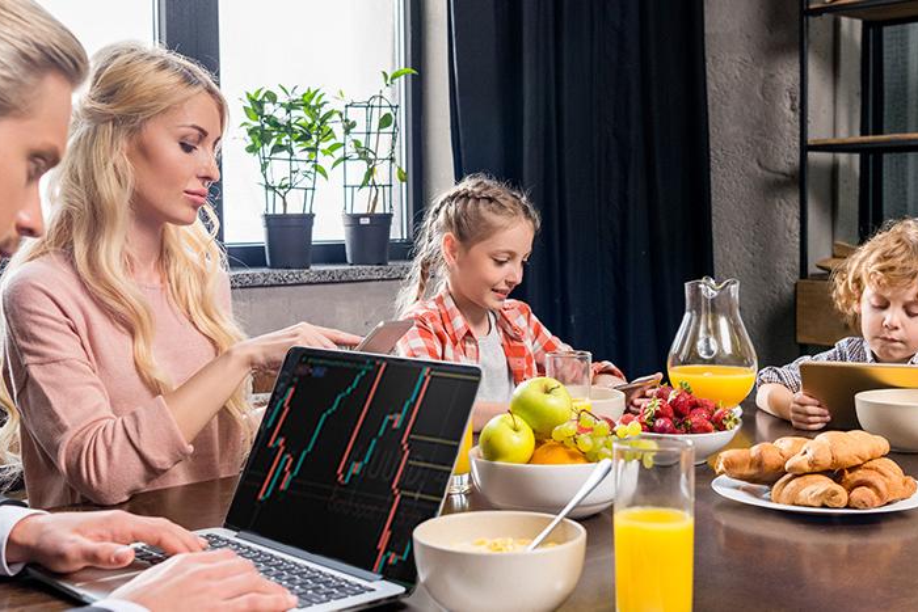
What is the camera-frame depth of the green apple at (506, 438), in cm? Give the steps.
Edges: (477, 441), (536, 441)
Actual size across the view ≈ 5.9 cm
Apparent size = 536 - 477 = 59 px
Focal length ≈ 1240 px
Distance = focal length * actual size / apparent size = 1240 * 5.9 / 59 = 124.0 cm
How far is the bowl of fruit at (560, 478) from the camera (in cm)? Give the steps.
Edges: (471, 478), (614, 478)
Actual size across the view ≈ 14.4 cm
Apparent size = 614 - 471 = 143 px
Distance = focal length * actual size / apparent size = 1240 * 14.4 / 143 = 124.9 cm
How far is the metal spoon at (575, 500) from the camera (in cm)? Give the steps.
Edges: (612, 459), (526, 549)
Actual size across the view ≈ 10.7 cm
Apparent size = sqrt((612 - 526)^2 + (549 - 459)^2) = 124 px
Distance = focal length * actual size / apparent size = 1240 * 10.7 / 124 = 107.0 cm
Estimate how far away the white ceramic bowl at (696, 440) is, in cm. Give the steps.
Edges: (643, 434), (741, 407)
Actual size across the view ≈ 12.3 cm
Apparent size = sqrt((741 - 643)^2 + (434 - 407)^2) = 102 px
Distance = focal length * actual size / apparent size = 1240 * 12.3 / 102 = 149.5 cm
